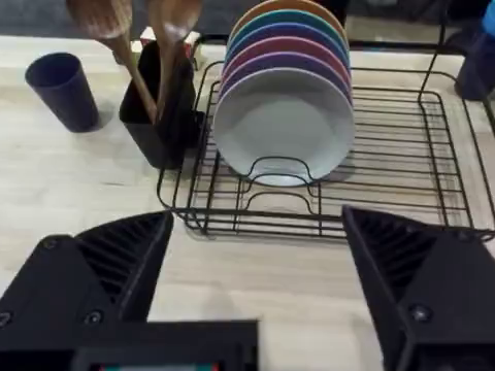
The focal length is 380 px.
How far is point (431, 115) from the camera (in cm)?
59.2
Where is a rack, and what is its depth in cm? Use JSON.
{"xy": [418, 170], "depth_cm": 53.9}
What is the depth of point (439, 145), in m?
0.560
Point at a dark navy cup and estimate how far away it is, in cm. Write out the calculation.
Pixel: (67, 107)
Endpoints: (49, 108), (85, 77)
Span in pixels = sqrt((85 - 49)^2 + (108 - 77)^2) = 48 px
True span ≈ 6.6 cm
Depth = focal length * true span / span in pixels = 380 * 6.6 / 48 = 52.2 cm
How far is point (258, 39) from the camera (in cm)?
45.2
